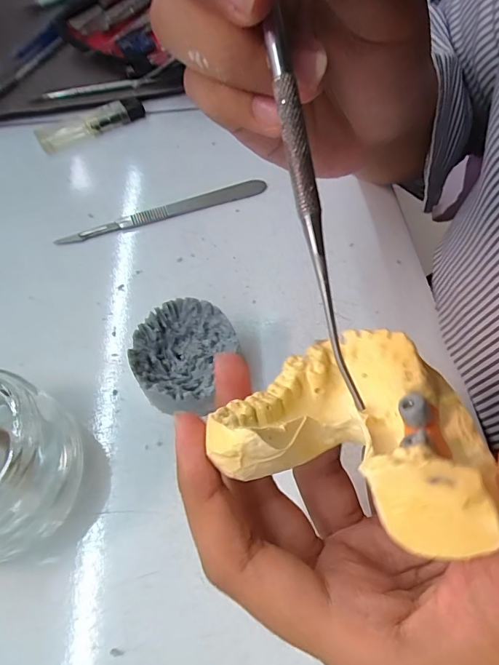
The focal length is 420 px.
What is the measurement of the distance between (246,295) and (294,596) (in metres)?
0.163

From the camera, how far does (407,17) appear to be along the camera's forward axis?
0.119 metres

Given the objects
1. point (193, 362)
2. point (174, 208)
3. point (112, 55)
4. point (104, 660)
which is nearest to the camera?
point (104, 660)

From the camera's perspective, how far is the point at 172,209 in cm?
27.7

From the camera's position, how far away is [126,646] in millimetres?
161

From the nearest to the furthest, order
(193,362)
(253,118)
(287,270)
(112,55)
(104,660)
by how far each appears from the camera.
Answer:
1. (253,118)
2. (104,660)
3. (193,362)
4. (287,270)
5. (112,55)

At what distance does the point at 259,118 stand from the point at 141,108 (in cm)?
27.5

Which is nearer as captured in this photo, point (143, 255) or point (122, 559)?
point (122, 559)

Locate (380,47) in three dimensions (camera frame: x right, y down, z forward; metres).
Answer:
(0.038, -0.082, 0.122)

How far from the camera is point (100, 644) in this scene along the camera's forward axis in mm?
161

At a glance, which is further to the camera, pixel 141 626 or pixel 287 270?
pixel 287 270

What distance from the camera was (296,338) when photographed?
0.228 m

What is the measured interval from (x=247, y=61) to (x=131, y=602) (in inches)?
7.50

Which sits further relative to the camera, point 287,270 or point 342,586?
point 287,270

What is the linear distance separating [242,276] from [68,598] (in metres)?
0.175

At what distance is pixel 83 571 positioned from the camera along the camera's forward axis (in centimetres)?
17.4

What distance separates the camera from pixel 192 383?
20.7 centimetres

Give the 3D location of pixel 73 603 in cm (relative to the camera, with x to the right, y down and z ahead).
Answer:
(-7.0, 10.8, 16.9)

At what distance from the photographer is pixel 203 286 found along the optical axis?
0.248 m

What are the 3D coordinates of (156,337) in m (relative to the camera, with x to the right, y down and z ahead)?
(-0.046, 0.003, 0.208)

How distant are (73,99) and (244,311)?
0.248 metres

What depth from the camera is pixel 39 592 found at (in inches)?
6.71

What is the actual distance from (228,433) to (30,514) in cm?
12.5
